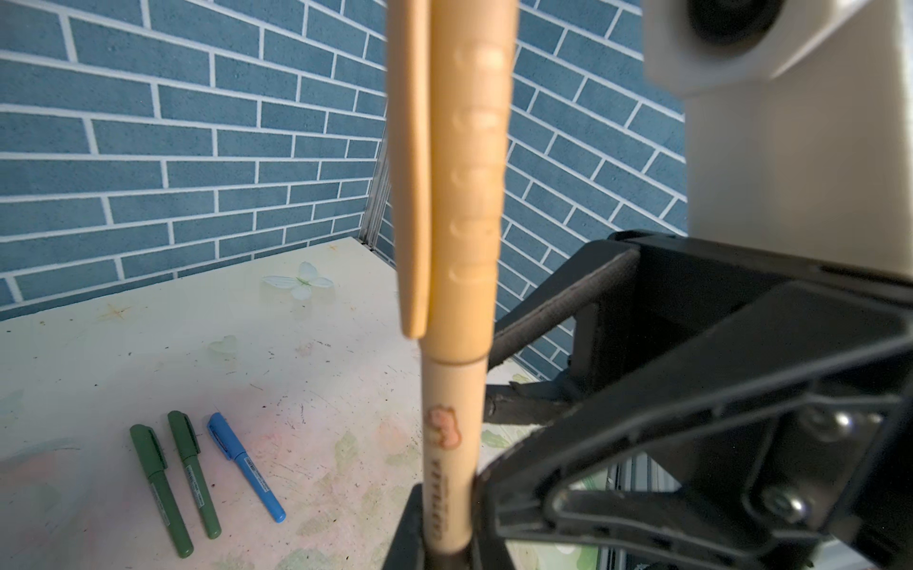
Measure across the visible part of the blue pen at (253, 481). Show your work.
True size ≈ 13.5 cm
Endpoints: (211, 417), (280, 521)
Apparent size = sqrt((280 - 211)^2 + (521 - 417)^2) = 125 px
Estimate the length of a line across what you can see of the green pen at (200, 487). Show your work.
True size ≈ 13.8 cm
Endpoints: (175, 410), (217, 536)
Apparent size = sqrt((217 - 175)^2 + (536 - 410)^2) = 133 px
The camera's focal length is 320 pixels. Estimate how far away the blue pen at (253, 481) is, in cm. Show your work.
Distance from the camera = focal length * true size / apparent size = 320 * 13.5 / 125 = 34.6 cm
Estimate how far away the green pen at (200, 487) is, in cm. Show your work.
Distance from the camera = focal length * true size / apparent size = 320 * 13.8 / 133 = 33.2 cm
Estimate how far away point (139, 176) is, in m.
0.394
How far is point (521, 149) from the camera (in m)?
0.595
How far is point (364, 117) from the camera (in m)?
0.626
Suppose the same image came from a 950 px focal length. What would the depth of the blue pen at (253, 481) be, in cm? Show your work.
Distance from the camera = focal length * true size / apparent size = 950 * 13.5 / 125 = 102.6 cm
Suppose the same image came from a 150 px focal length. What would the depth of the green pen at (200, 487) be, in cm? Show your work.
Distance from the camera = focal length * true size / apparent size = 150 * 13.8 / 133 = 15.6 cm
